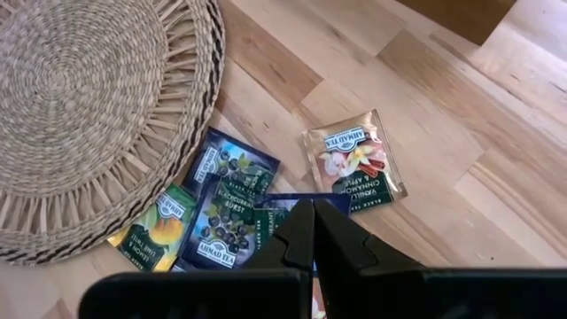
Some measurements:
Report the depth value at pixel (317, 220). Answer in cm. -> I'd say 8.7 centimeters.
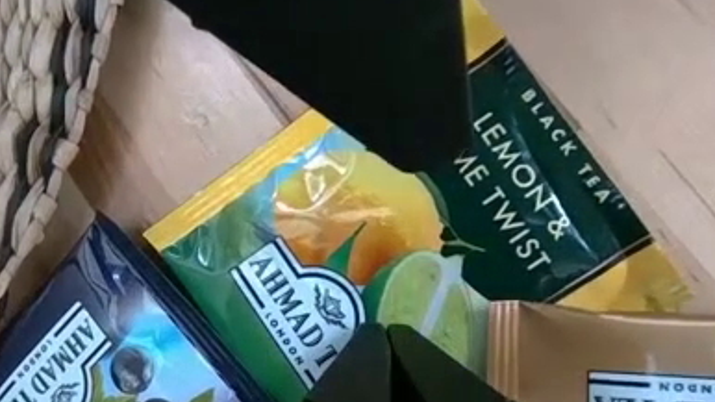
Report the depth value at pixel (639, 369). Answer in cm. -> I'd say 8.2 centimeters.
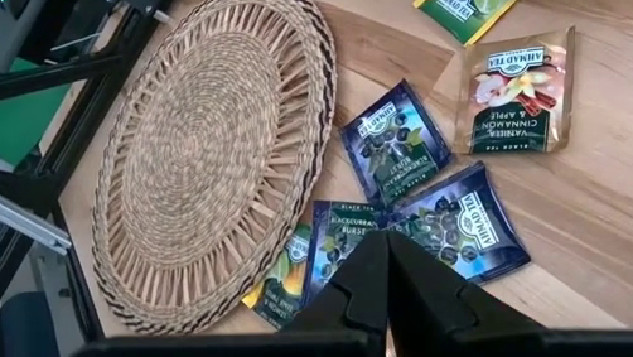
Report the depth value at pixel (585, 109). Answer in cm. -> I'd say 20.8 centimeters.
